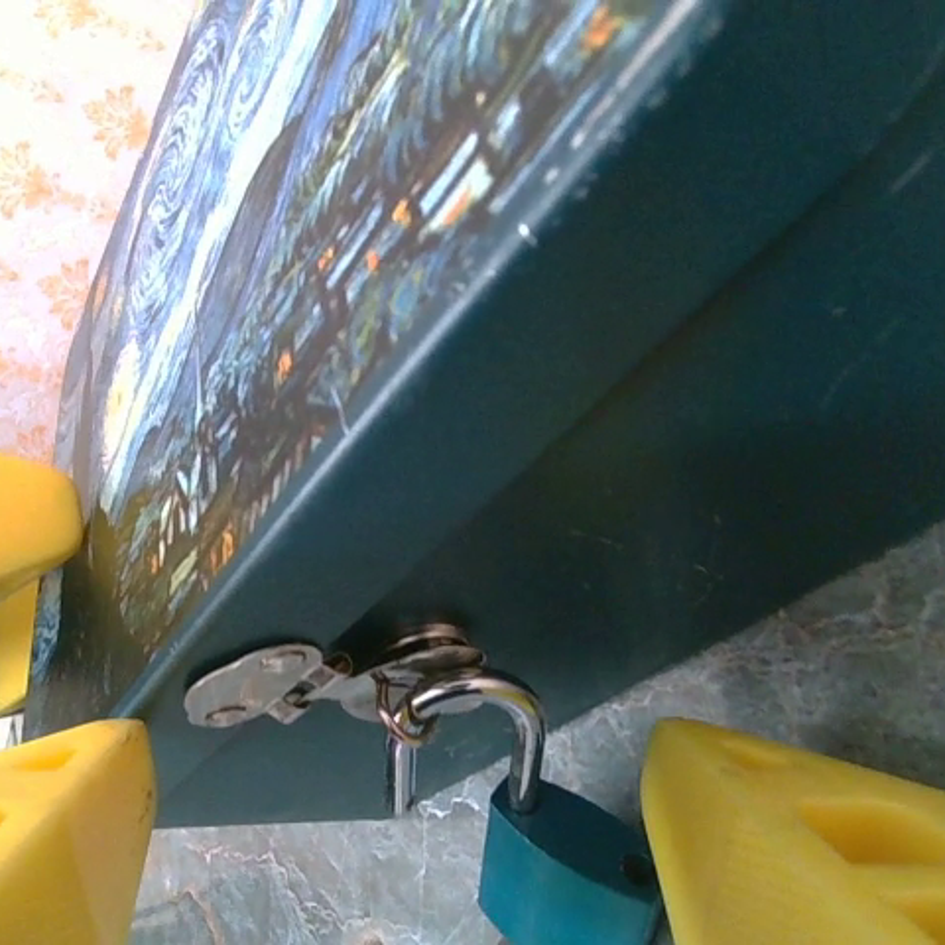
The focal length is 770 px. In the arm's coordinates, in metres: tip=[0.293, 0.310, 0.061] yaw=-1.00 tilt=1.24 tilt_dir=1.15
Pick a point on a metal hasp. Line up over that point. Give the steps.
Metal hasp: at (276, 688)
Where the gripper would land: (403, 755)
Gap right in the picture ≈ 0.002 m
Gap up in the picture ≈ 0.006 m
Picture right, in the arm's axes = (cos(yaw), sin(yaw)) = (cos(-1.00), sin(-1.00)) = (0.540, -0.841)
Picture up, in the arm's axes = (-sin(yaw), cos(yaw)) = (0.841, 0.540)
Move = gap right × picture right + gap up × picture up = 0.002 × (0.540, -0.841) + 0.006 × (0.841, 0.540) = (0.006, 0.002) m
Goal = tip + move = (0.293, 0.310) + (0.006, 0.002) = (0.299, 0.312) m
Distance to move = √(0.006² + 0.002²) = 0.006 m
Lined up to begin with (within 0.02 m)? 0.006 < 0.02, so yes
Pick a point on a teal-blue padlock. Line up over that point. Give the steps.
Teal-blue padlock: at (566, 882)
Where the gripper would land: (403, 755)
Gap right in the picture ≈ -0.001 m
Gap up in the picture ≈ -0.015 m
Picture right, in the arm's axes = (cos(yaw), sin(yaw)) = (cos(-1.00), sin(-1.00)) = (0.540, -0.841)
Picture up, in the arm's axes = (-sin(yaw), cos(yaw)) = (0.841, 0.540)
Move = gap right × picture right + gap up × picture up = -0.001 × (0.540, -0.841) + (-0.015) × (0.841, 0.540) = (-0.013, -0.007) m
Goal = tip + move = (0.293, 0.310) + (-0.013, -0.007) = (0.280, 0.303) m
Distance to move = √((-0.013)² + (-0.007)²) = 0.015 m
Lined up to begin with (within 0.02 m)? 0.015 < 0.02, so yes
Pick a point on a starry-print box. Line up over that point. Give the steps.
Starry-print box: at (408, 217)
Where the gripper would land: (403, 755)
Gap right in the picture ≈ 0.049 m
Gap up in the picture ≈ 0.032 m
Picture right, in the arm's axes = (cos(yaw), sin(yaw)) = (cos(-1.00), sin(-1.00)) = (0.540, -0.841)
Picture up, in the arm's axes = (-sin(yaw), cos(yaw)) = (0.841, 0.540)
Move = gap right × picture right + gap up × picture up = 0.049 × (0.540, -0.841) + 0.032 × (0.841, 0.540) = (0.053, -0.024) m
Goal = tip + move = (0.293, 0.310) + (0.053, -0.024) = (0.346, 0.286) m
Distance to move = √(0.053² + (-0.024)²) = 0.058 m
Lined up to begin with (within 0.02 m)? 0.058 ≥ 0.02, so no
